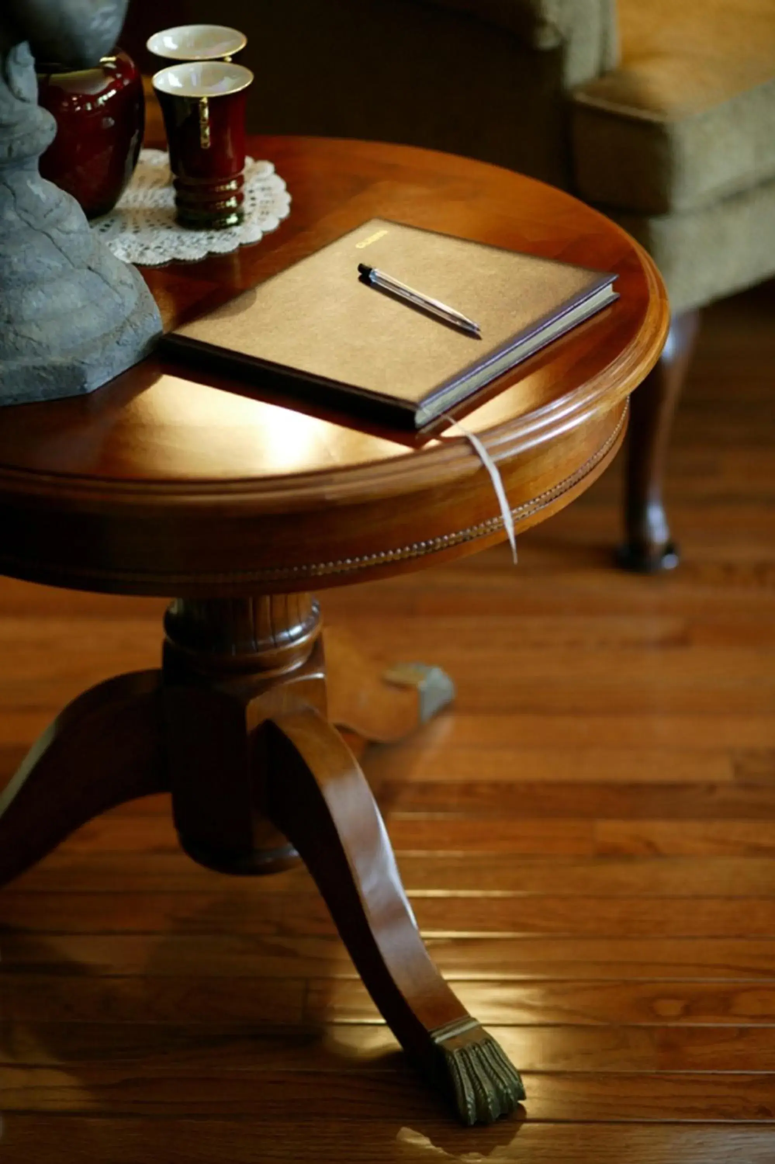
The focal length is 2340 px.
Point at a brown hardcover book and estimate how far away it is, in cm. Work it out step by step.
Location: (389, 331)
Edge pixels: (165, 341), (616, 296)
Size in the image = sqrt((616 - 165)^2 + (341 - 296)^2) = 453 px
True size: about 36.5 cm
Depth = focal length * true size / size in the image = 2340 * 36.5 / 453 = 188.5 cm
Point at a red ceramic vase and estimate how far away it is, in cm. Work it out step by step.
Location: (93, 129)
Edge pixels: (87, 217), (102, 57)
Size in the image = sqrt((102 - 87)^2 + (217 - 57)^2) = 161 px
True size: about 13.9 cm
Depth = focal length * true size / size in the image = 2340 * 13.9 / 161 = 202.0 cm
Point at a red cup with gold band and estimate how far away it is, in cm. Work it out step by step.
Location: (206, 140)
Edge pixels: (200, 61), (211, 229)
Size in the image = sqrt((211 - 200)^2 + (229 - 61)^2) = 168 px
True size: about 14.9 cm
Depth = focal length * true size / size in the image = 2340 * 14.9 / 168 = 207.5 cm
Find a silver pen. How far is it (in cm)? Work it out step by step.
Location: (417, 298)
Edge pixels: (358, 268), (480, 331)
Size in the image = sqrt((480 - 358)^2 + (331 - 268)^2) = 137 px
True size: about 11.1 cm
Depth = focal length * true size / size in the image = 2340 * 11.1 / 137 = 189.6 cm
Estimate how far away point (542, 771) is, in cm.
247.3
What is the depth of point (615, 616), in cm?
273.5
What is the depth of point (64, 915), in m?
2.30
